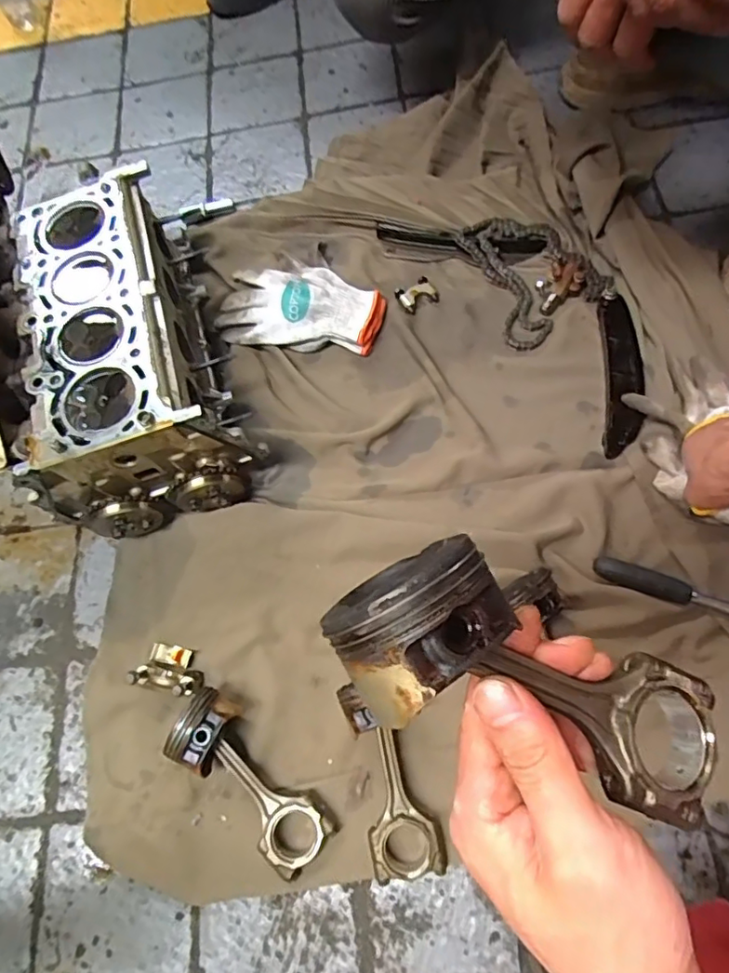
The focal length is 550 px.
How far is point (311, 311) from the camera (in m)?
0.690
